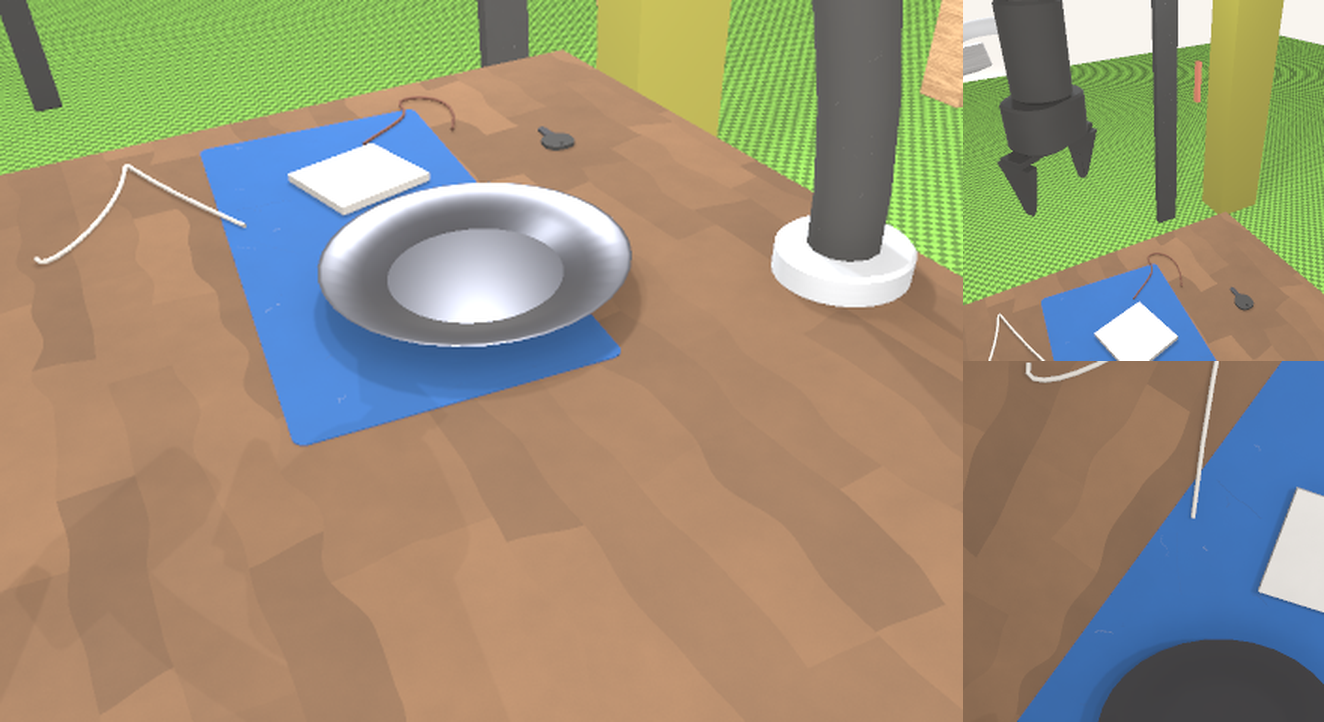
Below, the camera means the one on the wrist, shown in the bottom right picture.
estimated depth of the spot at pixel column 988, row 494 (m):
0.420
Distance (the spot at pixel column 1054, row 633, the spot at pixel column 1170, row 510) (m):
0.145
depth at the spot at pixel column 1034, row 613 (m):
0.443
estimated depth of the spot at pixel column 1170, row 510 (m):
0.400
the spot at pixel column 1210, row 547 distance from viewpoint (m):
0.402
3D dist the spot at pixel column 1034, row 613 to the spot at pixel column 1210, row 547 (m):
0.157
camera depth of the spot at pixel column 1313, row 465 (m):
0.371
